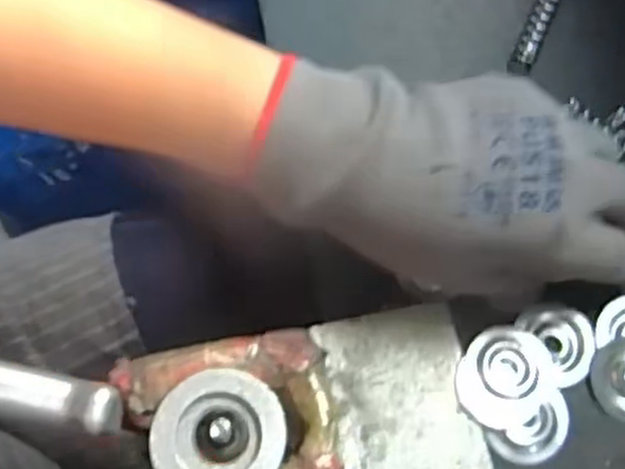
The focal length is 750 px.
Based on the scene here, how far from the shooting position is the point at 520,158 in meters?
0.253

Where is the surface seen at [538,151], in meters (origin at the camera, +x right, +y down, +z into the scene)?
(0.078, -0.029, 0.254)

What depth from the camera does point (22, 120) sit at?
0.990 ft

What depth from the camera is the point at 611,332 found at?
31.5cm

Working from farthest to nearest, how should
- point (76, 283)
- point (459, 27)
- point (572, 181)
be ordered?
point (76, 283) → point (459, 27) → point (572, 181)

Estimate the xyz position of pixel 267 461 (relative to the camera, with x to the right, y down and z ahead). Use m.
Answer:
(-0.016, 0.080, 0.270)

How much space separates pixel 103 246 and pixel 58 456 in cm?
12.5

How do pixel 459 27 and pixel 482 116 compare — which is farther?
pixel 459 27

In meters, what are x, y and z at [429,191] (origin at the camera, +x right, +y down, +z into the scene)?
(0.040, -0.015, 0.255)

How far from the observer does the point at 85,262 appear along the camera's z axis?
446mm

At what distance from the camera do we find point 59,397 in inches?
10.98

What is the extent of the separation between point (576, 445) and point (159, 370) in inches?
6.66

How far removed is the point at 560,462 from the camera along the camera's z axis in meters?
0.303

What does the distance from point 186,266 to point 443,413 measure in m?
0.190

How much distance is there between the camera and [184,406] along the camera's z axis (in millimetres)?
274

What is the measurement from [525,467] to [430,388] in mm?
49

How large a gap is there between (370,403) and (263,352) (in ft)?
0.170

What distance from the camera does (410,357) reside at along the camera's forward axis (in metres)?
0.308

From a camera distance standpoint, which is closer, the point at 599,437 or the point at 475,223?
the point at 475,223

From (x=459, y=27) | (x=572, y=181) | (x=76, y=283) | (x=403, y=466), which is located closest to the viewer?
(x=572, y=181)

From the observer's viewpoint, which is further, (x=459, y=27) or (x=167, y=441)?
(x=459, y=27)

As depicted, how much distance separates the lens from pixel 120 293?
1.409ft

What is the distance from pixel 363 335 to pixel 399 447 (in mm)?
46
